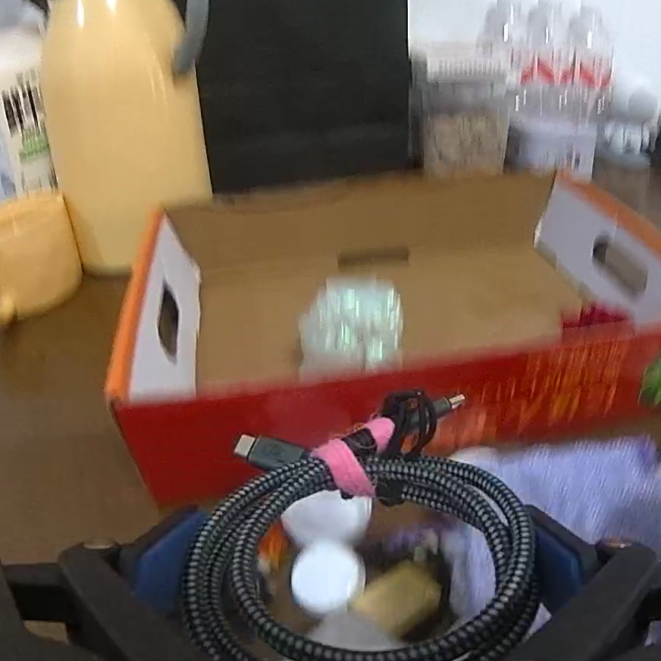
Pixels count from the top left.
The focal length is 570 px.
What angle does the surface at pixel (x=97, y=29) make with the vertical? ~17°
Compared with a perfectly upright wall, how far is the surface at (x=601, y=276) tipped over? ~10°
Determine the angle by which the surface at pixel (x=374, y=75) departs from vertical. ~1°
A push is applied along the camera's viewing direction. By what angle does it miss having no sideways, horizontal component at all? ~56°
